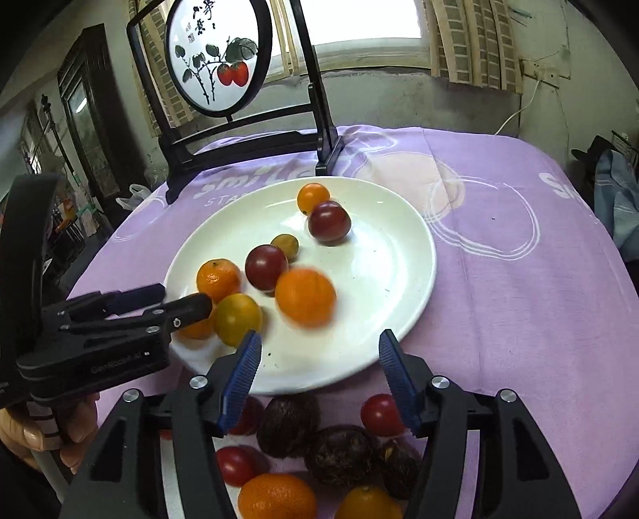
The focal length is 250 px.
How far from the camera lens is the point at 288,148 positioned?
0.384 metres

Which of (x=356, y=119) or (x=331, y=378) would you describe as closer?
(x=331, y=378)

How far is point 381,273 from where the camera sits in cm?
20.8

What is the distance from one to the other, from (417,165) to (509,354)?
10.84 inches

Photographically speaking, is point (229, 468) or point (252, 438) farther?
point (252, 438)

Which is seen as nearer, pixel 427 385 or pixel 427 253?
pixel 427 385

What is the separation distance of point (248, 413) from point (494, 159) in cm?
45.6

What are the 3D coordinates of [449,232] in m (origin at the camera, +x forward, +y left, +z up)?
(0.224, -0.130, 0.040)

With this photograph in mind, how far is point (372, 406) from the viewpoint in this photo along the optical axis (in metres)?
0.126

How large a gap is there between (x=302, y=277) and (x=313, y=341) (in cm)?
4.9

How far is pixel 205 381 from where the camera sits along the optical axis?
7.4 cm

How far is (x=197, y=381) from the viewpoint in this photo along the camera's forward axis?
7.3cm

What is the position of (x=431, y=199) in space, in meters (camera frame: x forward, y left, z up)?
(0.260, -0.129, 0.085)

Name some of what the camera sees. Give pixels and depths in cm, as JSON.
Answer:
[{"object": "white plate", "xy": [403, 279], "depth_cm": 19.3}, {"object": "purple-clothed table", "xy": [519, 303], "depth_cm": 15.7}]

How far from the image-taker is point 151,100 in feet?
1.060

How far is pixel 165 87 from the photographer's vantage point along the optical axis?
71.7 cm

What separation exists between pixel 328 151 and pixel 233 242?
0.676ft

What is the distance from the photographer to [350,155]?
1.267 feet
